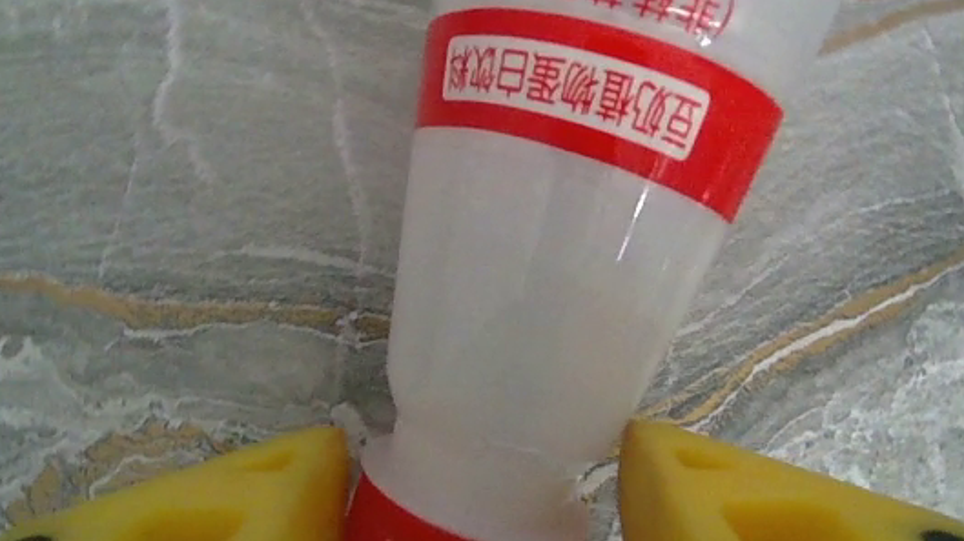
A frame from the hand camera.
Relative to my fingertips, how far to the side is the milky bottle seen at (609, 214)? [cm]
The lateral shift required before the jaws line up with the milky bottle seen at (609, 214) is 1.3 centimeters to the right.
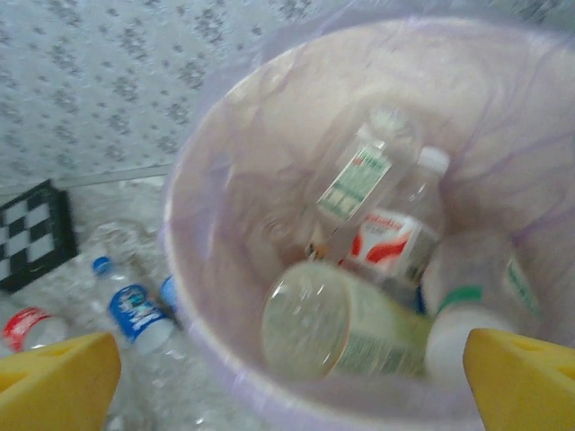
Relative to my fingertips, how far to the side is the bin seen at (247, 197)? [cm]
The lateral shift required before the jaws line up with the bin seen at (247, 197) is 3.4 centimeters to the left.
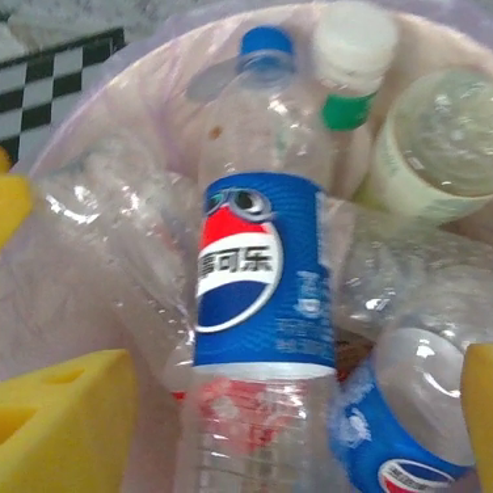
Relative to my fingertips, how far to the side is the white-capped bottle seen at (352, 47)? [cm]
The lateral shift required before the jaws line up with the white-capped bottle seen at (352, 47) is 2.7 centimeters to the right.
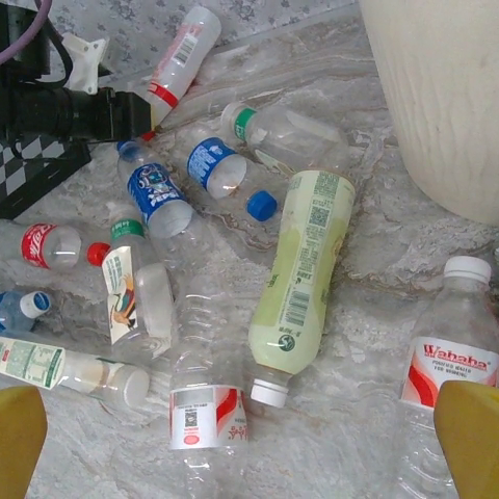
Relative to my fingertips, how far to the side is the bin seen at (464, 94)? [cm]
The lateral shift required before the jaws line up with the bin seen at (464, 94) is 12.7 centimeters to the right.
